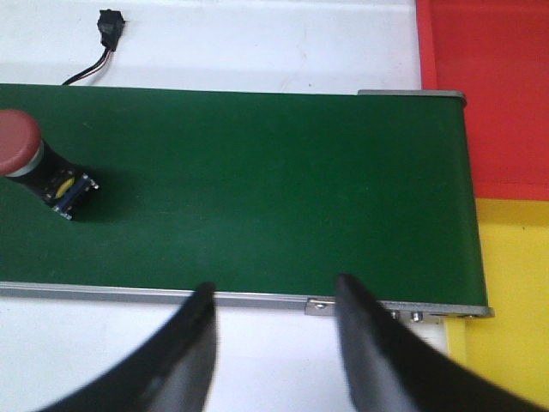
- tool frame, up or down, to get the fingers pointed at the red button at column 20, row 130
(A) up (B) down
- (A)
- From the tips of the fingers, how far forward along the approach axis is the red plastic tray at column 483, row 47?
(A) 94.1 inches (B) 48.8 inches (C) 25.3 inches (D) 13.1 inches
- (D)
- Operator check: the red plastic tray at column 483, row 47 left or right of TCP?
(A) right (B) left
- (A)
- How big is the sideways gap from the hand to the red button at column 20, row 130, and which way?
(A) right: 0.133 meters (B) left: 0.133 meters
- (B)
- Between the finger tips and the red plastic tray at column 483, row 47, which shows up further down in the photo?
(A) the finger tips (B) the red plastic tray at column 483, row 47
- (A)
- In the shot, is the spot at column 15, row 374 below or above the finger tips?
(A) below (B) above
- (A)
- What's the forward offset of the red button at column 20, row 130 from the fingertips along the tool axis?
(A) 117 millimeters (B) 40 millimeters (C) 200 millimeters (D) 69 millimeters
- (A)
